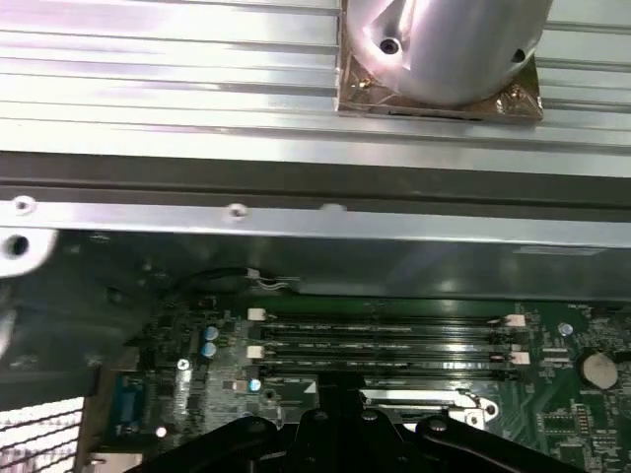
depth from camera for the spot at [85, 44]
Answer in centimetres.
The spot at [85, 44] sits about 29.8 centimetres away.
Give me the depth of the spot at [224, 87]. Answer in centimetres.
Roughly 29.6 centimetres from the viewpoint.
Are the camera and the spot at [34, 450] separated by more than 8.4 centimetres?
yes
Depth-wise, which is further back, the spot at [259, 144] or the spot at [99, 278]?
The farther one is the spot at [259, 144].
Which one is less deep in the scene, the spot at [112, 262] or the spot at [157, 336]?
The spot at [112, 262], it seems.
